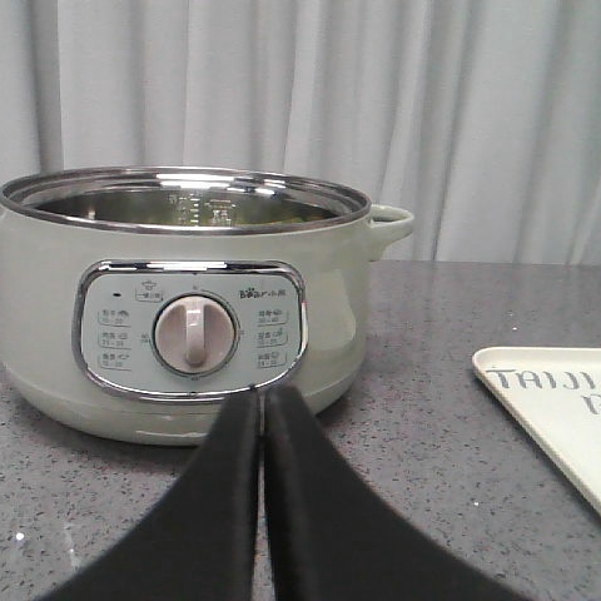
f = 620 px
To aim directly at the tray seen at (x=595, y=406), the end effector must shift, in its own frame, down.
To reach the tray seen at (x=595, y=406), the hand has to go right.
